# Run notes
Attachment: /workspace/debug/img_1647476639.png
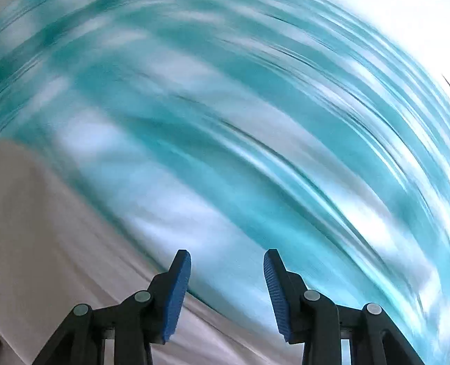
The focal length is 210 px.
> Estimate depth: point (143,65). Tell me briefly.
That's 0.247 metres.
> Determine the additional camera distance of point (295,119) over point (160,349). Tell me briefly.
Around 0.106 metres, I think.
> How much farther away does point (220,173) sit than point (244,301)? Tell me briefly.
By about 0.040 metres.
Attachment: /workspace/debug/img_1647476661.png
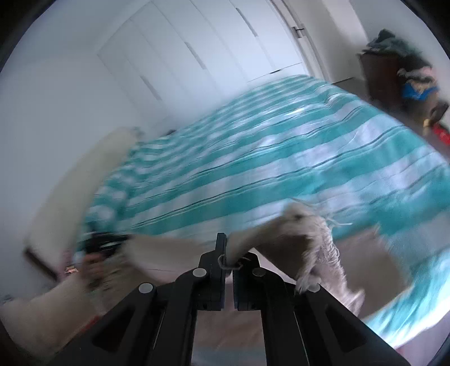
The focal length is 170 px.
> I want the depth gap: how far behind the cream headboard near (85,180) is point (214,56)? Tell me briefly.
About 0.531 metres.
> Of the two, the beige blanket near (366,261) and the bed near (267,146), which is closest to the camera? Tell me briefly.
Looks like the beige blanket.
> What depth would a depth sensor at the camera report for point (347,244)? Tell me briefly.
Point (347,244) sits about 0.242 metres away.
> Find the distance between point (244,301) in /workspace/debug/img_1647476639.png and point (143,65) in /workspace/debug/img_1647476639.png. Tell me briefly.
0.303 metres or so.
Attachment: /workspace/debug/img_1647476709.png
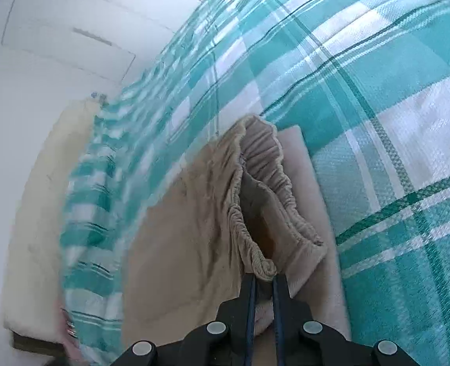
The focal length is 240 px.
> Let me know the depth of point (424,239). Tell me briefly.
Roughly 0.088 metres from the viewpoint.
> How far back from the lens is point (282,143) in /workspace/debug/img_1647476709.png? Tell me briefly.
Close to 0.206 metres.
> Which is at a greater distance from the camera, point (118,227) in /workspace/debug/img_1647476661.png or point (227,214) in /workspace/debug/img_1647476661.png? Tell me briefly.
Point (118,227) in /workspace/debug/img_1647476661.png is further away.
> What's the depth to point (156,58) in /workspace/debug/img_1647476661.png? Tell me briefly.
Roughly 1.589 metres from the viewpoint.
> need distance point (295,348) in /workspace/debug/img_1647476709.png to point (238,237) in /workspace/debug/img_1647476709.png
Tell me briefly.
They're about 0.083 metres apart.
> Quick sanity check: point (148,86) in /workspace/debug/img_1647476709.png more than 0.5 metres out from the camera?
yes
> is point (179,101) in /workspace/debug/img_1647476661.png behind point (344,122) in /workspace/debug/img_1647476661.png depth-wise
yes
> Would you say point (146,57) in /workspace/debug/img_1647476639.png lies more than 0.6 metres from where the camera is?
no
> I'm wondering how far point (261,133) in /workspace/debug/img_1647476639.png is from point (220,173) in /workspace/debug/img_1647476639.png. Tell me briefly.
roughly 0.067 metres
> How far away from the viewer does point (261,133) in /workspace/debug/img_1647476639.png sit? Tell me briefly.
Its depth is about 0.222 metres.
